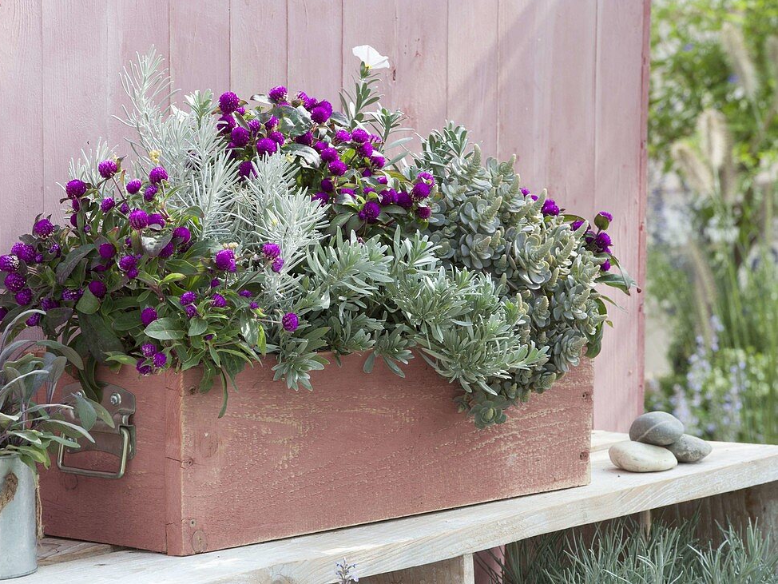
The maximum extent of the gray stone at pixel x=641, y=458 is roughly 0.10 meters.
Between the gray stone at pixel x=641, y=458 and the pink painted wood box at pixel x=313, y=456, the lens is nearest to the pink painted wood box.
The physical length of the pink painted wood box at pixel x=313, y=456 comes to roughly 0.63 meters.
